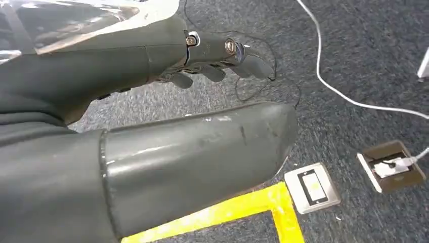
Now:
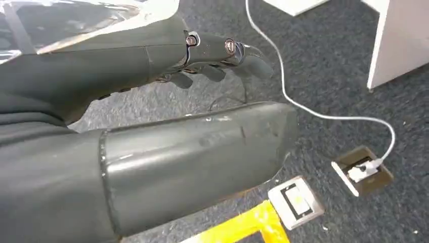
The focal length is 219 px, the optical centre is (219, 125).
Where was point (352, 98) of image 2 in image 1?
[396, 87]
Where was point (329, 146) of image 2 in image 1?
[358, 136]
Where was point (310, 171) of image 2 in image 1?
[333, 159]
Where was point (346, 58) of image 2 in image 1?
[398, 40]
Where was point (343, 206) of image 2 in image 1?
[362, 199]
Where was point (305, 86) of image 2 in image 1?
[343, 68]
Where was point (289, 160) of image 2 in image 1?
[311, 145]
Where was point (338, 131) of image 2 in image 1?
[371, 122]
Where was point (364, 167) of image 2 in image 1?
[393, 164]
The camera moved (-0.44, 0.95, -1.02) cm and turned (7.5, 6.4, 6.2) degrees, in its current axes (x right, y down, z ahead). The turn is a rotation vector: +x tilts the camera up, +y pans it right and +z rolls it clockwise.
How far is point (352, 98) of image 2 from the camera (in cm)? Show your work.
Match in image 1: (396, 87)
Lens distortion: small
Corrected for the turn = (396, 87) rotated by (-7.5, -6.4, -6.2) degrees = (353, 102)
Disparity in y = 102 - 98 = 4 px, too small to triangulate
Estimated depth: about 62.4 cm
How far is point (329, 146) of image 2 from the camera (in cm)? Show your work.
Match in image 1: (358, 136)
Lens distortion: small
Corrected for the turn = (358, 136) rotated by (-7.5, -6.4, -6.2) degrees = (329, 150)
Disparity in y = 150 - 146 = 4 px, too small to triangulate
Estimated depth: about 57.5 cm
